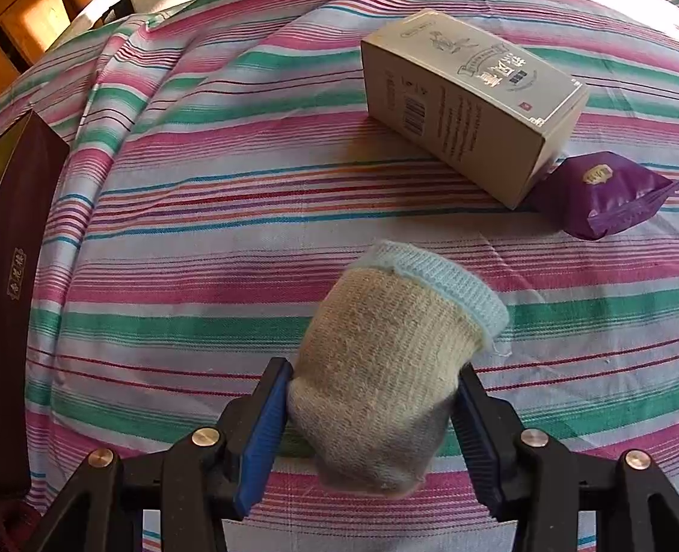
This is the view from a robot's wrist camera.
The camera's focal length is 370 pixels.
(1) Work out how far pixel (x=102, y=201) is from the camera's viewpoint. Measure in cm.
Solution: The camera is 19.4 cm from pixel (x=102, y=201).
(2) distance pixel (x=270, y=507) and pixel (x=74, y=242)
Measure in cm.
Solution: About 19.5 cm apart.
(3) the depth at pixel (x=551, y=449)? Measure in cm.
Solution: Depth: 6.6 cm.
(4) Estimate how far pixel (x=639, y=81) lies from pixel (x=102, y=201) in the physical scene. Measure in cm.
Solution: Roughly 37.9 cm in a straight line.
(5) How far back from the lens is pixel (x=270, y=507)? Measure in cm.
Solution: Roughly 12.0 cm from the viewpoint.
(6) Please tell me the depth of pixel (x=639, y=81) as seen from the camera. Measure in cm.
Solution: It's about 17.4 cm away.
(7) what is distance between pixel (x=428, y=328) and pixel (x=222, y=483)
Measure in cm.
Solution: About 6.4 cm apart.
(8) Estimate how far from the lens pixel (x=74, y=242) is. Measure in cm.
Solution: About 19.3 cm from the camera.
